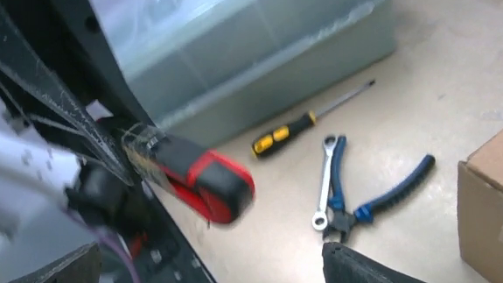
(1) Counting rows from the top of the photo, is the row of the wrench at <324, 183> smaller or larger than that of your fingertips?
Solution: smaller
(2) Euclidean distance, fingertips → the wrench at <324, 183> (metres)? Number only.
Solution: 0.368
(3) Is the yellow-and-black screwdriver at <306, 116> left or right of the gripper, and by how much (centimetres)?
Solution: 13.1 right
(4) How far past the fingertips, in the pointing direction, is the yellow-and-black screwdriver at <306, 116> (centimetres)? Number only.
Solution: 34.7
